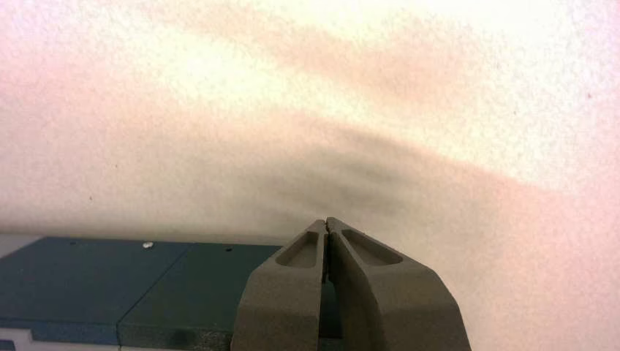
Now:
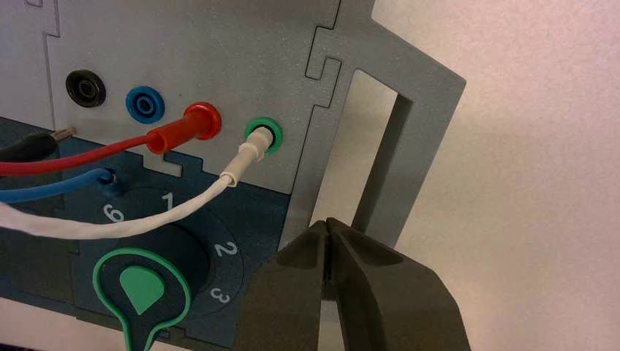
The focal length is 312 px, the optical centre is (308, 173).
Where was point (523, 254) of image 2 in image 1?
out of view
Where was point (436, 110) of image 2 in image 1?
out of view
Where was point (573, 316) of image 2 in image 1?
out of view
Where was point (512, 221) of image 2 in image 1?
out of view
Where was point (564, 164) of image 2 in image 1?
out of view
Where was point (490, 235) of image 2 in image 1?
out of view
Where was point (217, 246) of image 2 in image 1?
out of view
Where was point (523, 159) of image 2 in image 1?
out of view
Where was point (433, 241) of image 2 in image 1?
out of view
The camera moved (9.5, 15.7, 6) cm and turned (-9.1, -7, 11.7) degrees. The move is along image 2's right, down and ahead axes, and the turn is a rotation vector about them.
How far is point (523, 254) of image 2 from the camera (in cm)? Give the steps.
Same point in image 1: out of view, so can't triangulate
Depth by eye: about 22.5 cm
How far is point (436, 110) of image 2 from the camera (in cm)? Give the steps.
Same point in image 1: out of view, so can't triangulate
Depth by eye: about 11.0 cm
